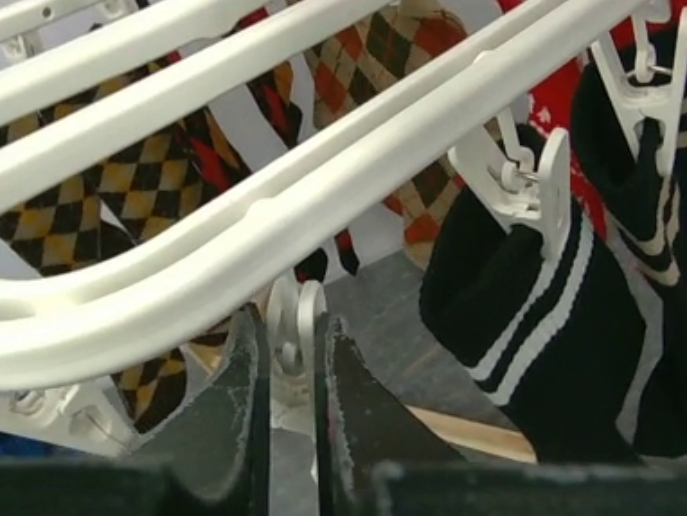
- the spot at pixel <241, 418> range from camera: 0.091 m
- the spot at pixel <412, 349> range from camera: 0.754 m
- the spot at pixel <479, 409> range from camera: 0.681 m
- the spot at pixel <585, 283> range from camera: 0.231 m
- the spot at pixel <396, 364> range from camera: 0.751 m
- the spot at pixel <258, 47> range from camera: 0.222 m
